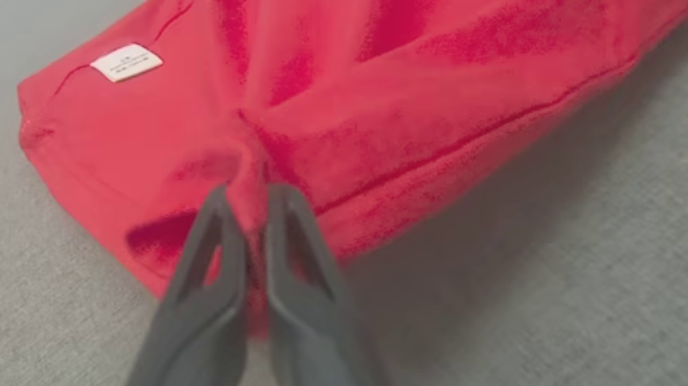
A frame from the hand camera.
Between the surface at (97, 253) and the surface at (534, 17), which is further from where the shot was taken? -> The surface at (97, 253)
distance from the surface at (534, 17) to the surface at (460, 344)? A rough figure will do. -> 8 cm
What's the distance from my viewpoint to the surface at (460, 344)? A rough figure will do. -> 17 cm
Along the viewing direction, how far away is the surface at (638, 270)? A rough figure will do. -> 16 cm
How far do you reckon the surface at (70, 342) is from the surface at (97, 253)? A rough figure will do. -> 3 cm
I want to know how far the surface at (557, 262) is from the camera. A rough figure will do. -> 17 cm
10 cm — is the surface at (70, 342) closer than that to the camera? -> No
